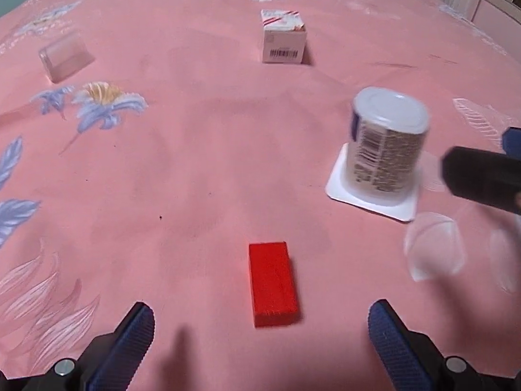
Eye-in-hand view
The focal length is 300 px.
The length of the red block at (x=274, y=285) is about 4 centimetres.
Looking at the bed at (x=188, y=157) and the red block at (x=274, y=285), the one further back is the bed.
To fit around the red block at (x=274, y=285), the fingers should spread 2 centimetres.
